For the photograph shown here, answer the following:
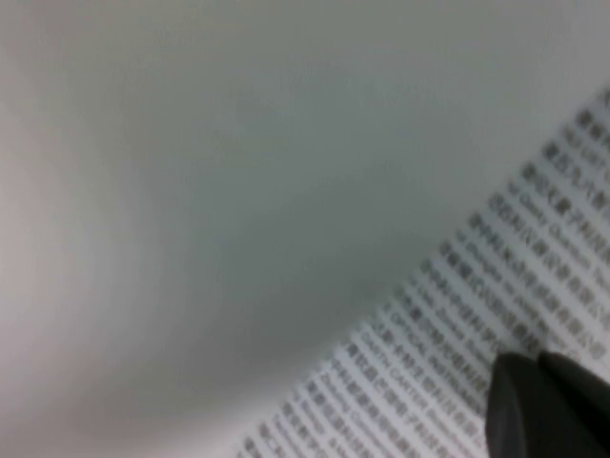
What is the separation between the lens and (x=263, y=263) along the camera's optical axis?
16.6 cm

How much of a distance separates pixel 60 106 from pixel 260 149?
2.75 inches

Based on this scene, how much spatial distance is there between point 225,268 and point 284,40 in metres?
0.067

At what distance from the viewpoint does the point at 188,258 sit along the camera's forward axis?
0.173 meters

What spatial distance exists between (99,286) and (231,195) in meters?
0.053

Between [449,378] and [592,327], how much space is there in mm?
36

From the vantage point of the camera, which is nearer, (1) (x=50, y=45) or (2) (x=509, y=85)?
(2) (x=509, y=85)

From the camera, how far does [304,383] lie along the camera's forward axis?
15.9cm

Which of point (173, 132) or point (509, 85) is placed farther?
point (173, 132)

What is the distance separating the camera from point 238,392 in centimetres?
16.3

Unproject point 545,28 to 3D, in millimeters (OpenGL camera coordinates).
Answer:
(58, 51, -140)

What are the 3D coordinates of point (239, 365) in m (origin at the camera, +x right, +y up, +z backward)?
(-0.018, -0.035, -0.163)

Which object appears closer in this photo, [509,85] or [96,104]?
[509,85]

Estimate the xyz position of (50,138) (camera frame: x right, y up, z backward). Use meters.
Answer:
(-0.081, 0.033, -0.187)

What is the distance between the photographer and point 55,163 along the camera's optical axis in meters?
0.187

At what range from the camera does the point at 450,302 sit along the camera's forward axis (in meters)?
0.147

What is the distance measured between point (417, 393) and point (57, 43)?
153mm

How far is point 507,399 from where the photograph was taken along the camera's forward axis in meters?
0.106

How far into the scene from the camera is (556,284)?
0.458 ft

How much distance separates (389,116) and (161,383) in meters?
0.104

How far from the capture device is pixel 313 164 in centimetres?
16.3
